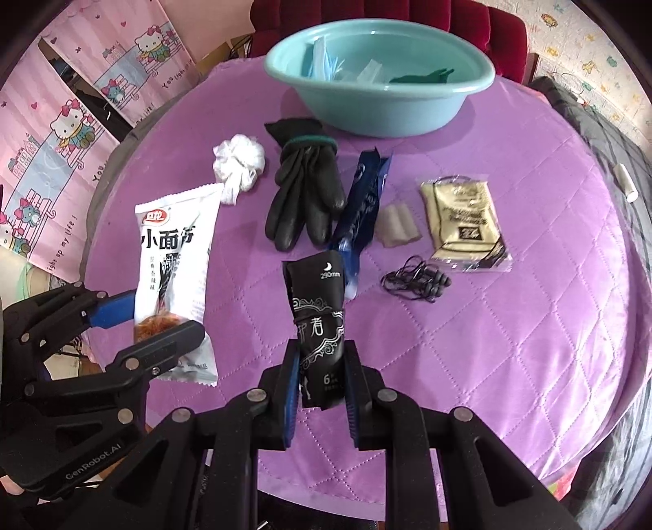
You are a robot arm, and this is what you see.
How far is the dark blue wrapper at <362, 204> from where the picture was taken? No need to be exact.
Approximately 20 cm.
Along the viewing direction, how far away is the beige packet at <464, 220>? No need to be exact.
Maybe 19 cm.
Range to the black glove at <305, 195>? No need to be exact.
Around 21 cm.
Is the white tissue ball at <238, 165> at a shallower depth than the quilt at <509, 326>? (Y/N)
N
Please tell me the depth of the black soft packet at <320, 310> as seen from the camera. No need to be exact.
It's roughly 12 cm from the lens.
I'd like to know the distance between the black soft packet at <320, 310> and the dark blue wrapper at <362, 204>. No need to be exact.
roughly 12 cm
